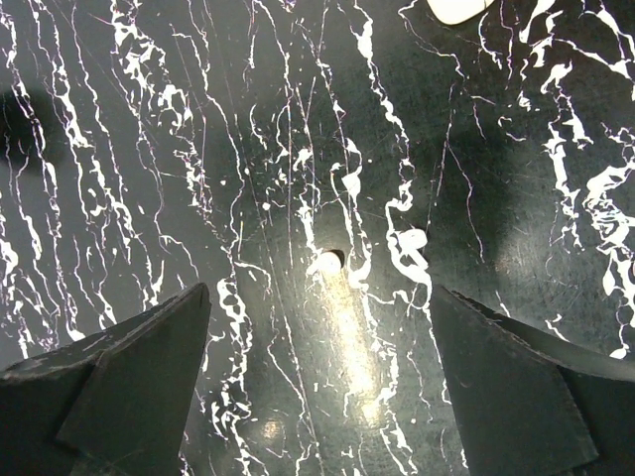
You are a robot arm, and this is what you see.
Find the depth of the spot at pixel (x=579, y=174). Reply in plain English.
Relative to the camera, the spot at pixel (x=579, y=174) sits at a depth of 0.258 m.

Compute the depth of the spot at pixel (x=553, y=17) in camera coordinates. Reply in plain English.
From the viewpoint of this photo, the spot at pixel (x=553, y=17) is 0.254 m away.

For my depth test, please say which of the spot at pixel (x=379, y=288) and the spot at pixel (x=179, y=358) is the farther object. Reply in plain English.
Measured from the camera, the farther of the spot at pixel (x=379, y=288) and the spot at pixel (x=179, y=358) is the spot at pixel (x=379, y=288).

